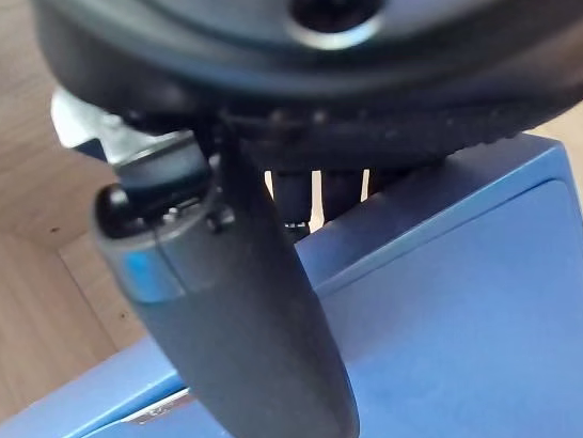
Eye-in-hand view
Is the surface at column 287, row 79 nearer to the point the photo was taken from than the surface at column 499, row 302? yep
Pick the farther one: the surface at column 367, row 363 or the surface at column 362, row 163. the surface at column 367, row 363
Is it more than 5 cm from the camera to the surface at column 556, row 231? yep
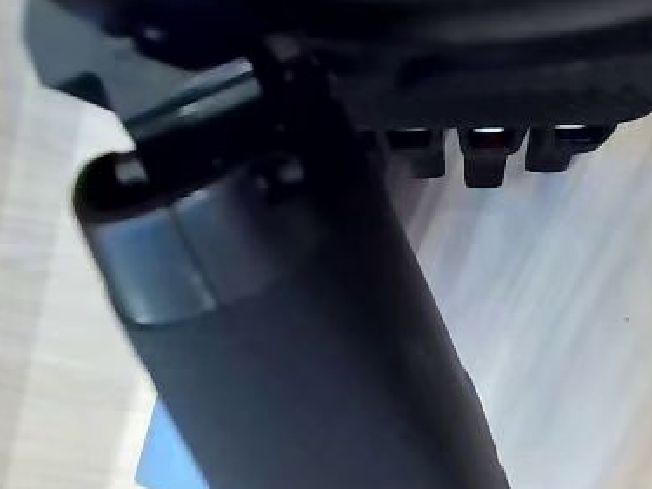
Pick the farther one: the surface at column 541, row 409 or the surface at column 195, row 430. the surface at column 541, row 409
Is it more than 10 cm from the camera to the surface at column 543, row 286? yep
